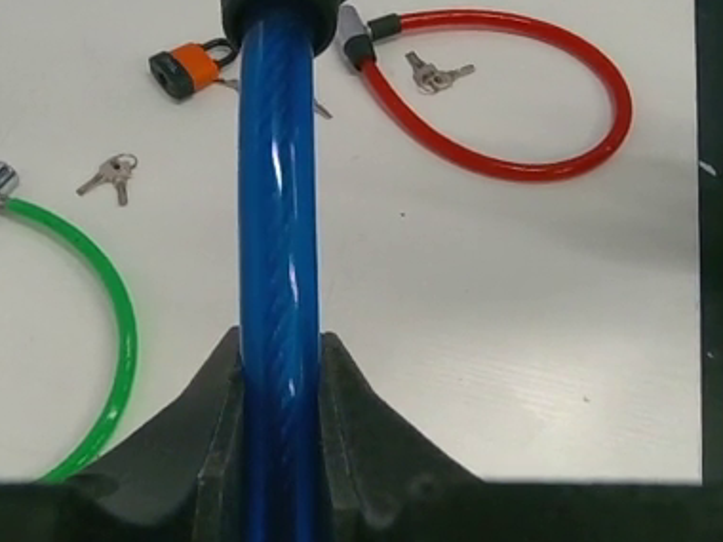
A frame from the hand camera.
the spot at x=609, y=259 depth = 0.521 metres
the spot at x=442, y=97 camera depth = 0.599 metres
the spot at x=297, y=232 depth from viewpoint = 0.110 metres
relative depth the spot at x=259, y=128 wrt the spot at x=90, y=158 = -0.453 metres
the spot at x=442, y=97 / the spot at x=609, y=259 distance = 0.185 metres
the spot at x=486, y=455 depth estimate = 0.449 metres
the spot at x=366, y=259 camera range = 0.519 metres
